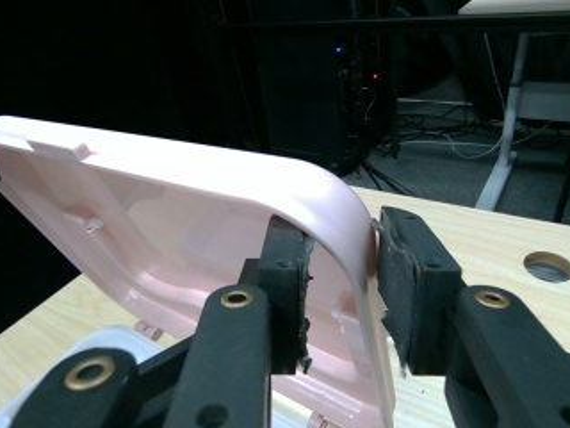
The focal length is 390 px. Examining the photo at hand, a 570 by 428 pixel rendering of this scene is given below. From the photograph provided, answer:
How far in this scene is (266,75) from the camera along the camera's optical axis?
160.3cm

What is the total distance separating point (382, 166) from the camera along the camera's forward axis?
1.848m

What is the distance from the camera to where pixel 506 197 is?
58.74 inches

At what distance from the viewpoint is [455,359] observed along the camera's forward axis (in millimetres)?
70

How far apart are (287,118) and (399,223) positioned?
5.455 feet

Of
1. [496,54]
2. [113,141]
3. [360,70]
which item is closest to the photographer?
[113,141]

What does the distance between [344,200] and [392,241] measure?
21 mm

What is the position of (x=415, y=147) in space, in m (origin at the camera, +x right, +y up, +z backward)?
(0.671, 0.342, -1.937)

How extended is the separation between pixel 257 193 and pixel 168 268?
17.8cm

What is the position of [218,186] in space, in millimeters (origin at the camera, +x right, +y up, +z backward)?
(-17, 7, -103)

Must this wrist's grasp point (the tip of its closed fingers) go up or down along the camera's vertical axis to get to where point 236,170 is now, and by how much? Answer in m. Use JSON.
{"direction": "up", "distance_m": 0.019}

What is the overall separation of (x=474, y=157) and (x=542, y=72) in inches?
17.44

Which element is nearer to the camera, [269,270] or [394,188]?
[269,270]

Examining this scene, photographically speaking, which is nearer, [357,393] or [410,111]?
[357,393]

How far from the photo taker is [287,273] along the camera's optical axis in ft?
0.243

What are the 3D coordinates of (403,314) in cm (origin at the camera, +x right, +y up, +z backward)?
(2.5, -2.1, -8.0)

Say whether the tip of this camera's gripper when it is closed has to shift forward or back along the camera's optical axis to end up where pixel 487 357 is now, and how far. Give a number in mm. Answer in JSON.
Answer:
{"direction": "back", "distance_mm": 56}

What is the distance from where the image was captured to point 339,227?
0.098 meters

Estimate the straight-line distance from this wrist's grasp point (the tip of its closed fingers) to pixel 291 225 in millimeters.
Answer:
23

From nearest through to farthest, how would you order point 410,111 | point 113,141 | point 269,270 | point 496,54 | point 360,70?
point 269,270
point 113,141
point 496,54
point 360,70
point 410,111

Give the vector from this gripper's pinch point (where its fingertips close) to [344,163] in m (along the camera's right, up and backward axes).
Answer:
(0.263, 0.242, -1.667)

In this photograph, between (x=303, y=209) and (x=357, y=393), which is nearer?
(x=303, y=209)

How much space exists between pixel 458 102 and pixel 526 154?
0.500 metres

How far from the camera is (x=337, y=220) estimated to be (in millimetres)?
99

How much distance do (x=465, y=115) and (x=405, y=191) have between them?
727mm

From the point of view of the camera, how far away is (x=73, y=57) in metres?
1.187

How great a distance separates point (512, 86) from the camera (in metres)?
1.394
